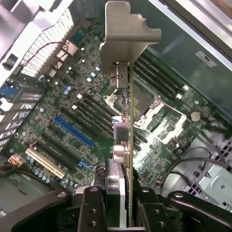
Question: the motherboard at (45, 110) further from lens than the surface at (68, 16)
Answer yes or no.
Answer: Yes

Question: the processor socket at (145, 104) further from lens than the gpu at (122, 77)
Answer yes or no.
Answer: Yes

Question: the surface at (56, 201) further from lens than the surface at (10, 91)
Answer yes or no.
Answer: No

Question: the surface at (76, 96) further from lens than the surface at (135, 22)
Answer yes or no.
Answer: Yes

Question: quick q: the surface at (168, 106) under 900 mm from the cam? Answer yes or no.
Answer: Yes

